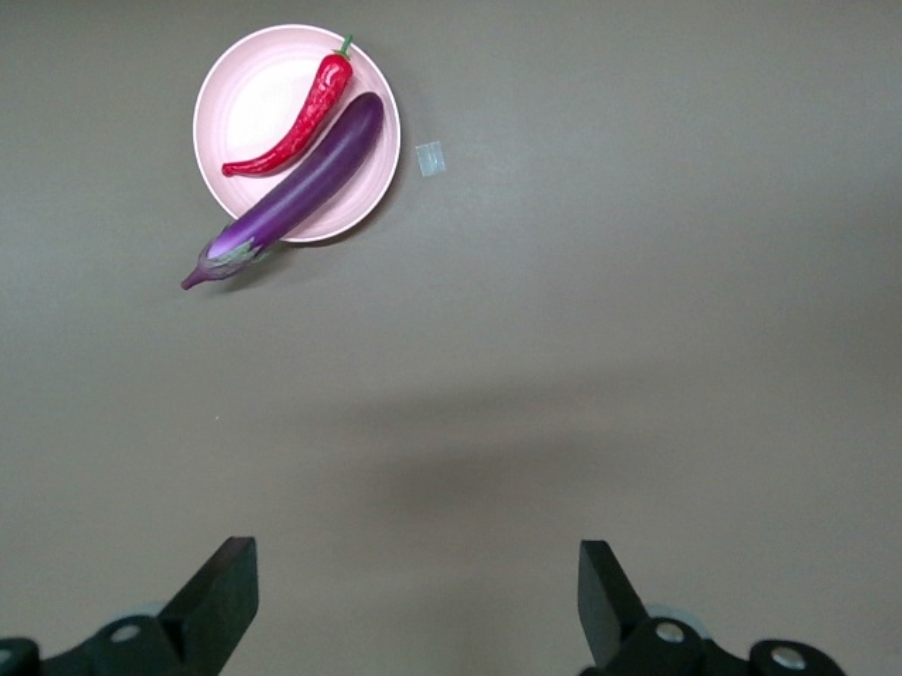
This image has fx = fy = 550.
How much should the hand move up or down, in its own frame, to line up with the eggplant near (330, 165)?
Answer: 7.6 inches up.
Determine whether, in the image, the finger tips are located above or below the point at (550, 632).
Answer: Above.
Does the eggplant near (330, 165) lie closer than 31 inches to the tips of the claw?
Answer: Yes.
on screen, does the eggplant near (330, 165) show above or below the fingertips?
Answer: Above.
